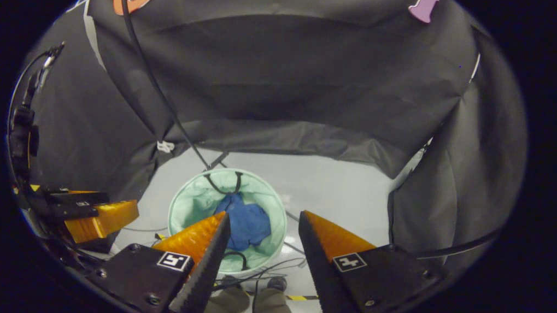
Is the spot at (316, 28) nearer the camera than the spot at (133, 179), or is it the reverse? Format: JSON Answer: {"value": "spot at (316, 28)"}
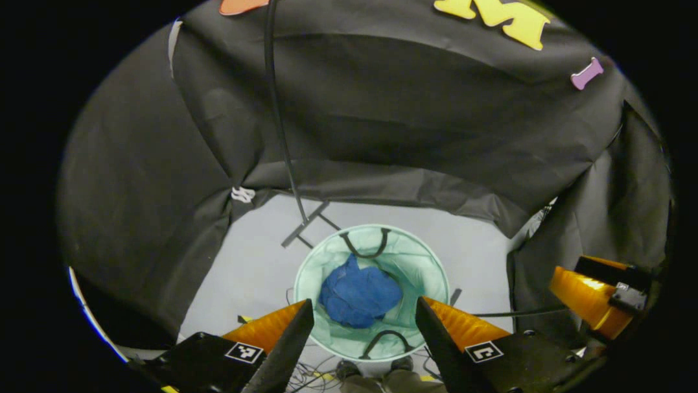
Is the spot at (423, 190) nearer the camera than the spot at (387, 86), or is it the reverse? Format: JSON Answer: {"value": "spot at (387, 86)"}
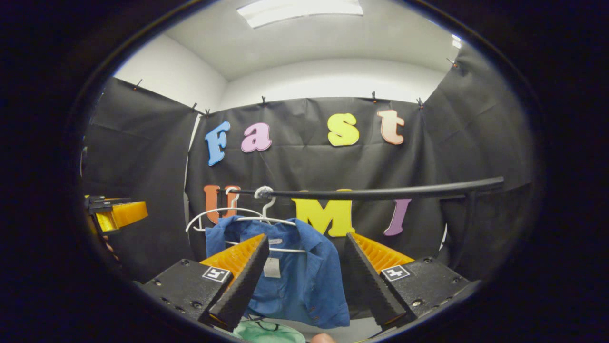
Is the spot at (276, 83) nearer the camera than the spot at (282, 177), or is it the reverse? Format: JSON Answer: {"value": "spot at (282, 177)"}
